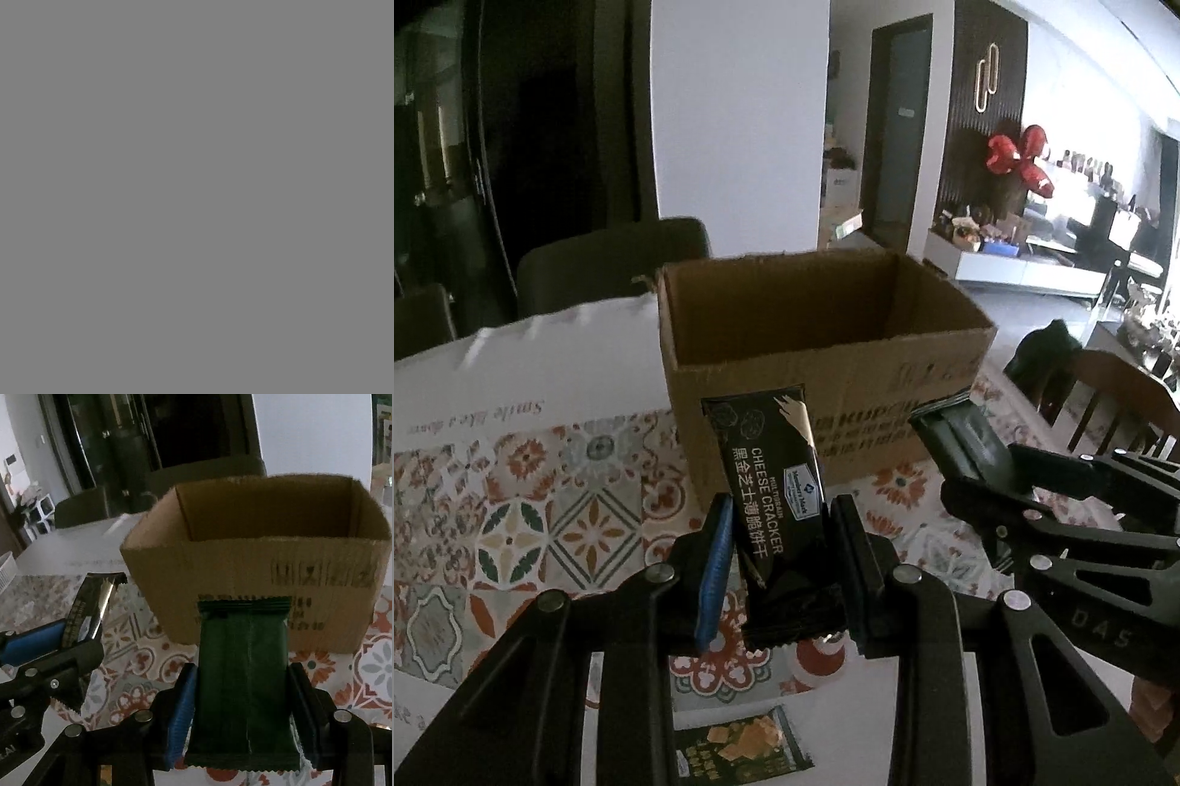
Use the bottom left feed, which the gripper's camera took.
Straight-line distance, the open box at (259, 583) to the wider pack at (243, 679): 4.1 inches.
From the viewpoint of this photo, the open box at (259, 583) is 7.7 inches away.
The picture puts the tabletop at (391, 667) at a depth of 7.7 inches.
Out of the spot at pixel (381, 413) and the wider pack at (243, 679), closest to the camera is the wider pack at (243, 679).
